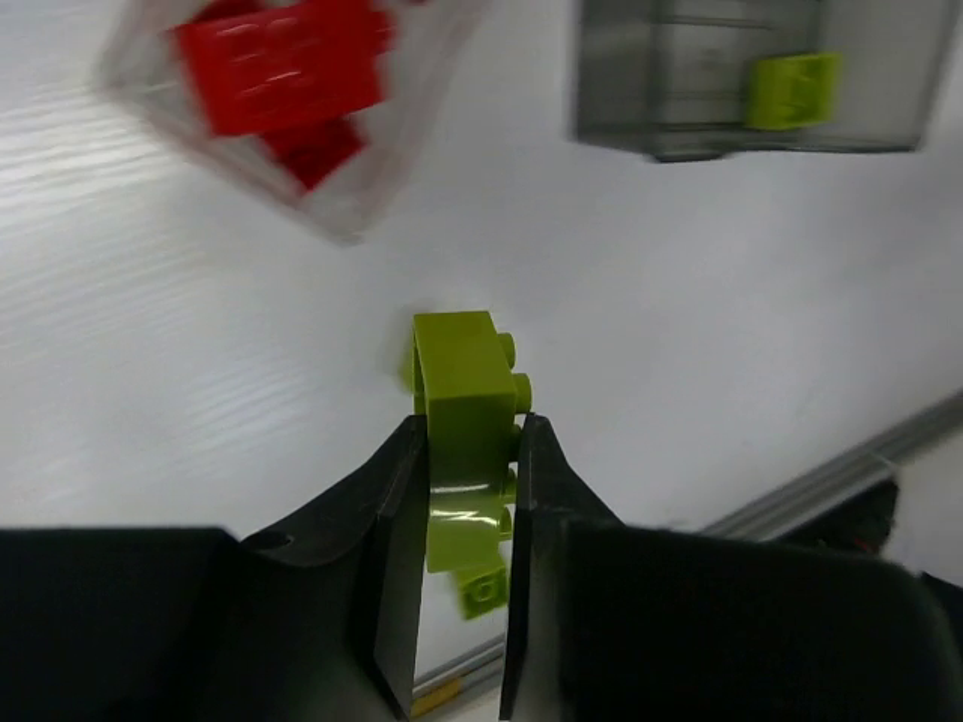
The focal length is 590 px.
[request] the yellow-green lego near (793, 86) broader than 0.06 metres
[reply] No.
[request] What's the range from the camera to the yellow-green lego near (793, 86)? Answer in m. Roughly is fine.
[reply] 0.29
